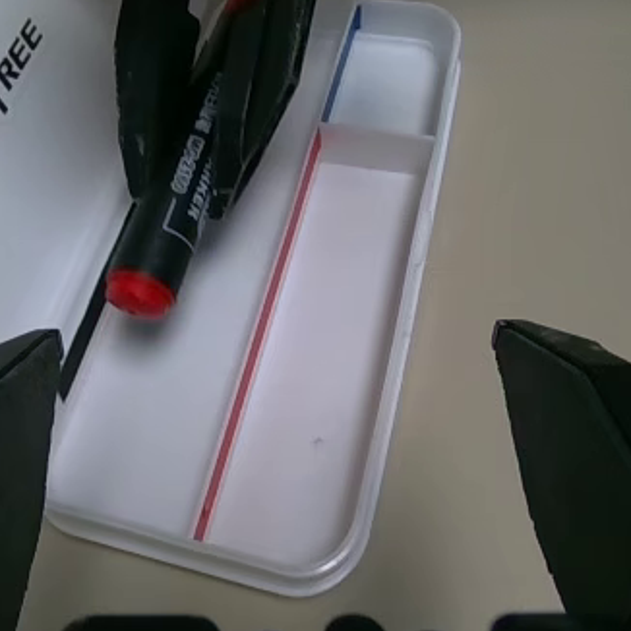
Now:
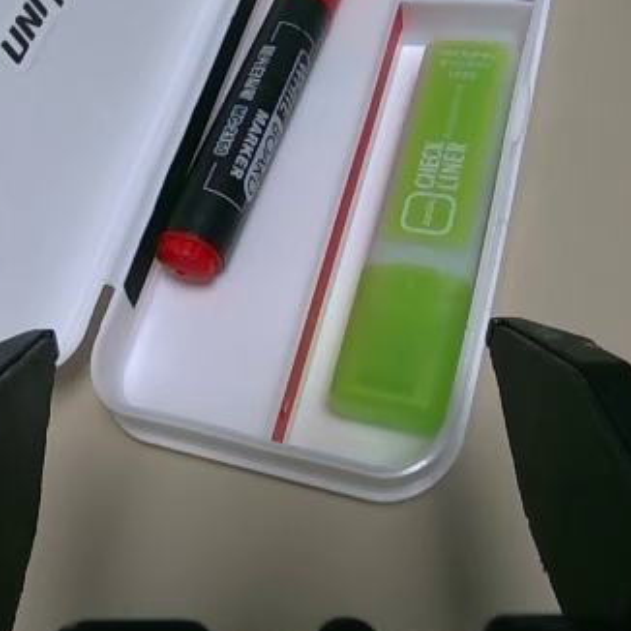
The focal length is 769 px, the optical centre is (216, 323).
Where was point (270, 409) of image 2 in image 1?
[191, 507]
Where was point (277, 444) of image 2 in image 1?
[197, 542]
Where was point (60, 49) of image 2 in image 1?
[4, 155]
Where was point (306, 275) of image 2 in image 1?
[228, 378]
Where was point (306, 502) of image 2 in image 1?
[224, 597]
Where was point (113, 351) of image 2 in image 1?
hidden
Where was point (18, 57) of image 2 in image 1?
out of view
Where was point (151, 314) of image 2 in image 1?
[80, 410]
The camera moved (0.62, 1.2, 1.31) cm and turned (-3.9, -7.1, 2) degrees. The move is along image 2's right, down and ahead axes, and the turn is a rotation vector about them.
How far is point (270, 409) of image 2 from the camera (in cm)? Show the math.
Same point in image 1: (191, 507)
Lens distortion: small
With the camera's turn undone = (191, 507) rotated by (3.9, 7.1, -2) degrees = (292, 452)
Shift in y = 452 - 409 = 43 px
Pixels from centre = 452 - 323 = 129 px
Depth = (focal length * move down - pixels from centre * move ahead) / shift = (769 * 1.2 - 129 * 1.31) / 43 = (922.8 - 168.99) / 43 = 753.81 / 43 = 17.5 cm
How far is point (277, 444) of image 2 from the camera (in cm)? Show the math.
Same point in image 1: (197, 542)
Lens distortion: small
With the camera's turn undone = (197, 542) rotated by (3.9, 7.1, -2) degrees = (299, 486)
Shift in y = 486 - 444 = 42 px
Pixels from centre = 486 - 323 = 163 px
Depth = (focal length * move down - pixels from centre * move ahead) / shift = (769 * 1.2 - 163 * 1.31) / 42 = (922.8 - 213.53) / 42 = 709.27 / 42 = 16.9 cm
